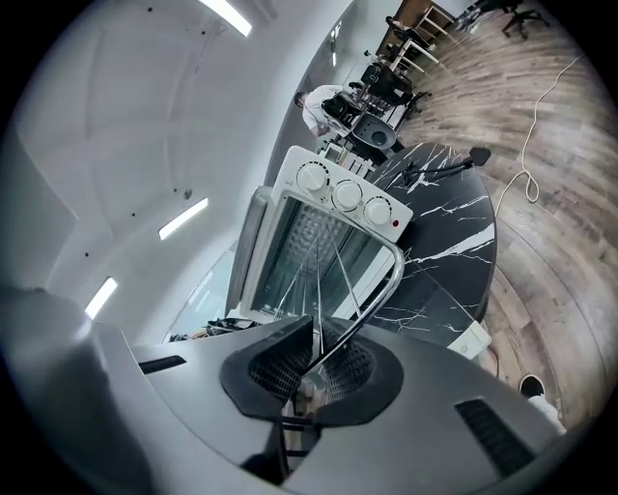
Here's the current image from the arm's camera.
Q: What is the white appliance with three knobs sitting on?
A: A black marbled table
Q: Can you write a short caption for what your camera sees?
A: A gripper reaches toward a white toaster oven on a black marbled table in a room with a wood-look floor.
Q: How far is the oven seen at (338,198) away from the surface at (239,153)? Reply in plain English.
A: roughly 146.8 in
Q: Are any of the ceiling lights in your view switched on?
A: Yes, they're lit
